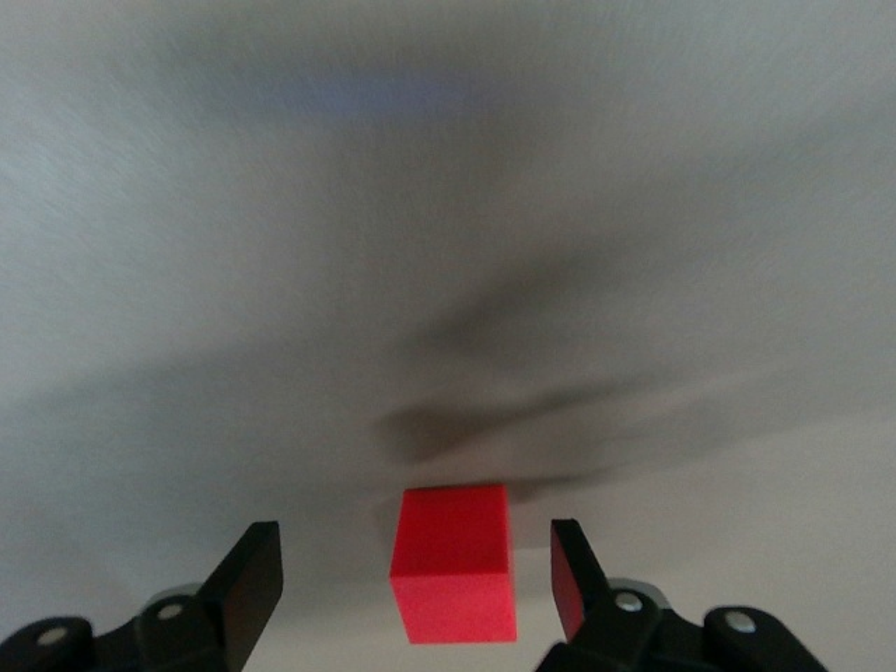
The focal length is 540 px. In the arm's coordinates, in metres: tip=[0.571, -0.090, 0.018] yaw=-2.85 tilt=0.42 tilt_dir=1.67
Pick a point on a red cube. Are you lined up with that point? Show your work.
Red cube: pixel (452, 560)
Going straight down, the gripper lands at: (425, 473)
Error right in the image ≈ 0.011 m
Error up in the image ≈ -0.009 m
Image right, in the arm's axes = (cos(yaw), sin(yaw)) = (cos(-2.85), sin(-2.85)) = (-0.958, -0.287)
Image up, in the arm's axes = (-sin(yaw), cos(yaw)) = (0.287, -0.958)
Move = error right · image right + error up · image up = 0.011 · (-0.958, -0.287) + (-0.009) · (0.287, -0.958) = (-0.013, 0.005) m
New position = tip + move = (0.571, -0.090) + (-0.013, 0.005) = (0.558, -0.085) m
Length of the move = √((-0.013)² + 0.005²) = 0.014 m
Lined up (within 0.02 m)? 0.014 < 0.02, so yes
